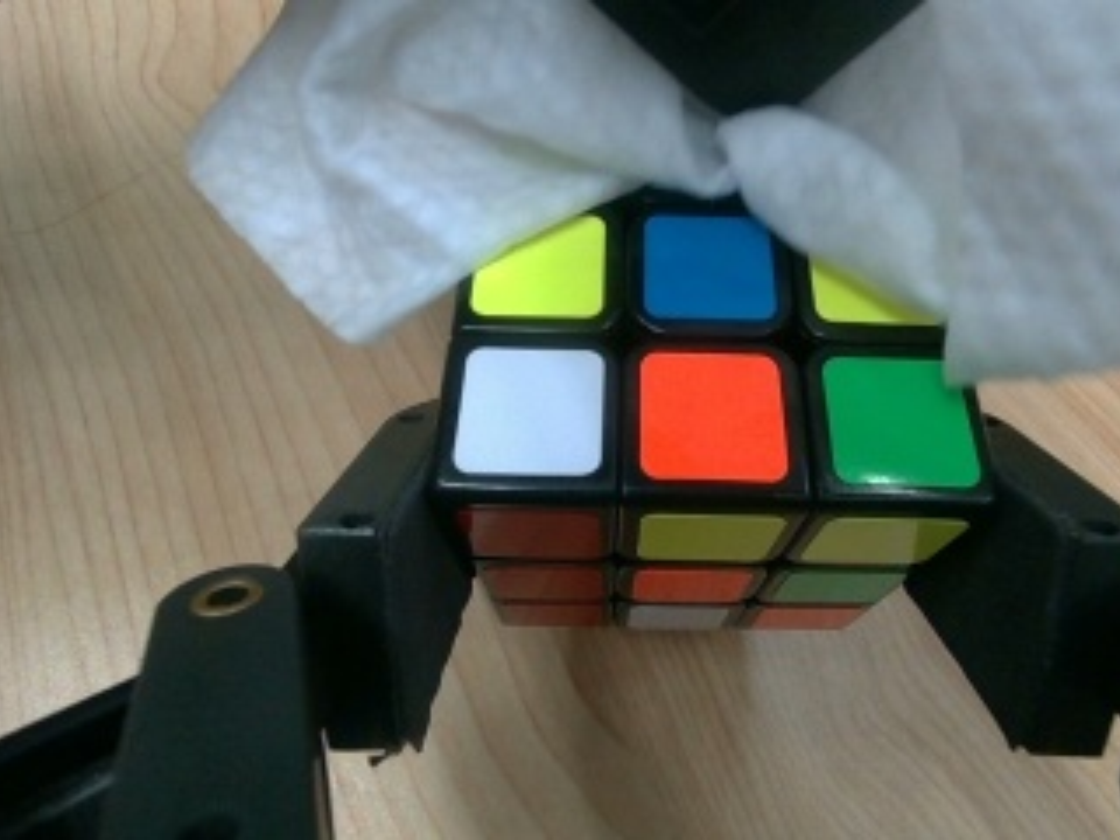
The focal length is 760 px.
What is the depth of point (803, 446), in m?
0.07
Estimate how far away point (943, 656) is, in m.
0.15
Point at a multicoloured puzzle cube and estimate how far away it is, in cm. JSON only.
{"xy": [712, 439], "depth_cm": 7.4}
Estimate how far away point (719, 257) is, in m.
0.08
